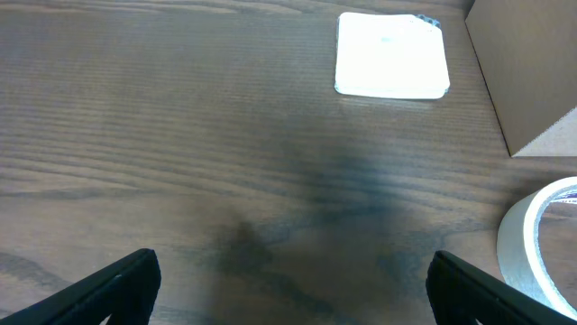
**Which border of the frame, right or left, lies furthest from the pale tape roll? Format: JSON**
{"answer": "left"}

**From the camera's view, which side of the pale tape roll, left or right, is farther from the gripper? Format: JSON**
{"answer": "right"}

